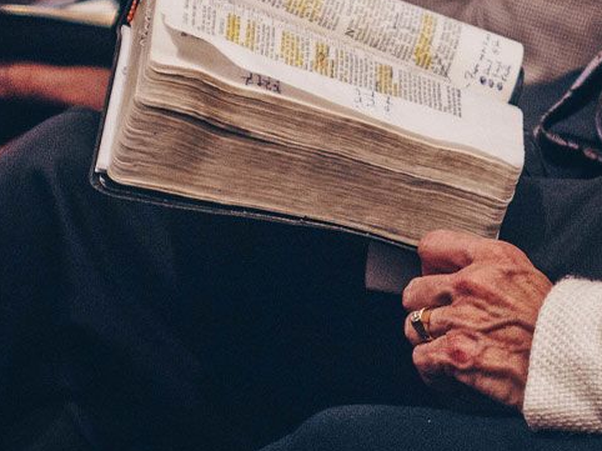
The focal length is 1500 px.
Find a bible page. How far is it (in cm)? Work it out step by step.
Position in the image: (325, 73)
Opposite edges: (156, 13), (520, 140)
Span in pixels = sqrt((520 - 156)^2 + (140 - 13)^2) = 386 px
Actual span: about 21.0 cm
Distance from the camera = focal length * actual span / span in pixels = 1500 * 21.0 / 386 = 81.6 cm
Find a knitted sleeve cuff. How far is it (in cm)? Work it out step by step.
Position in the image: (572, 362)
Opposite edges: (568, 430), (576, 280)
Span in pixels = sqrt((576 - 568)^2 + (430 - 280)^2) = 150 px
Actual span: about 7.6 cm
Distance from the camera = focal length * actual span / span in pixels = 1500 * 7.6 / 150 = 76.0 cm
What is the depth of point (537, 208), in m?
0.875
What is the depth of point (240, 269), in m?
0.886
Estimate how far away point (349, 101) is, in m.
0.799
